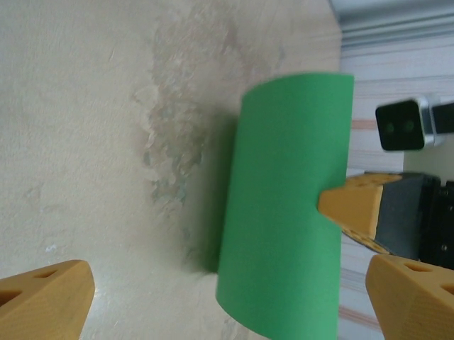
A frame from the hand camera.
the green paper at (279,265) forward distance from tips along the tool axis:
8cm
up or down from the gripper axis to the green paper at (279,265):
down
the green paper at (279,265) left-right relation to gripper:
right
